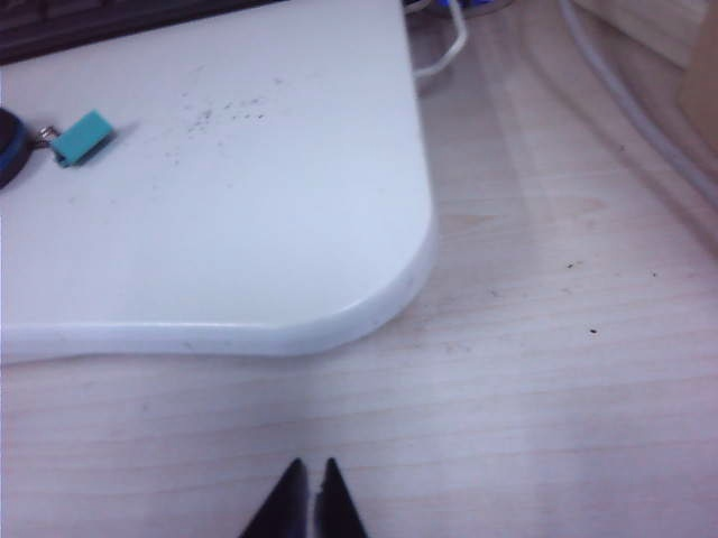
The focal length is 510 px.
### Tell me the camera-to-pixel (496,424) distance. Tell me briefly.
About 183 mm.

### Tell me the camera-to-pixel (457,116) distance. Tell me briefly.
About 304 mm.

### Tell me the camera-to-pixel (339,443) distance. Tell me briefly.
About 188 mm.

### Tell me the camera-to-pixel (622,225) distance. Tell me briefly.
About 231 mm.

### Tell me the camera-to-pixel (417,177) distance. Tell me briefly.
About 189 mm.

